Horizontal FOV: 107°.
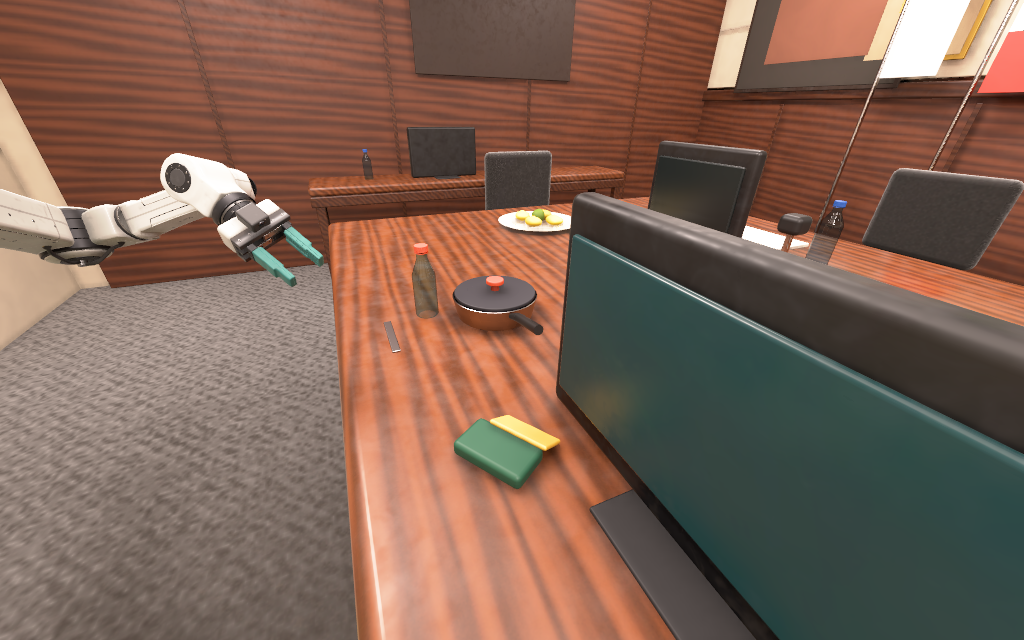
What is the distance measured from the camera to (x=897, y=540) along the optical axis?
243 mm

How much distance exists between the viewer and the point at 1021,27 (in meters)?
2.155

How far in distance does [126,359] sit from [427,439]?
244.5cm

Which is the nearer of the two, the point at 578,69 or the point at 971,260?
the point at 971,260

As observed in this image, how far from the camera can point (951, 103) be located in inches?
101.25

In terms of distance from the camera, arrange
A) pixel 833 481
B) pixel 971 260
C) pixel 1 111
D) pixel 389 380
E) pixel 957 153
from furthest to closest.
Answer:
1. pixel 957 153
2. pixel 1 111
3. pixel 971 260
4. pixel 389 380
5. pixel 833 481

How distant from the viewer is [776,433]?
0.998ft

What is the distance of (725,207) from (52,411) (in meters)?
2.914

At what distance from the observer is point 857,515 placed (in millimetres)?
261

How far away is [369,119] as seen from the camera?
9.976 feet

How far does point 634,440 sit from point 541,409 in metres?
0.216

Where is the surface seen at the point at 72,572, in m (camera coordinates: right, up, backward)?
(-1.296, -0.745, -1.134)

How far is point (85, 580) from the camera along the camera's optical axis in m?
1.116

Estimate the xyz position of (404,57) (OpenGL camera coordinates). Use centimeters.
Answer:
(-82.6, 201.6, -295.3)

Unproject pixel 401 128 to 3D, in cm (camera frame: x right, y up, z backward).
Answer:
(-90.8, 157.3, -315.8)

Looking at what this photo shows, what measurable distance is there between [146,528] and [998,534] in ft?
6.162

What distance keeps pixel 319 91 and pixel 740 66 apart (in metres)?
3.826

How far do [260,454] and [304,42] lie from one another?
276.5 cm

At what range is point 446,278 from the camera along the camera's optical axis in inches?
46.44

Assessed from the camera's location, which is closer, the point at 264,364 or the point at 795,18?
the point at 264,364

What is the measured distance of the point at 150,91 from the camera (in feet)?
8.169

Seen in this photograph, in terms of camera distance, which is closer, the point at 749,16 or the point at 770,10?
the point at 770,10

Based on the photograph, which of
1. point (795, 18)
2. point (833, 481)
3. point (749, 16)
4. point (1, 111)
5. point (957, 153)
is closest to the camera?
point (833, 481)
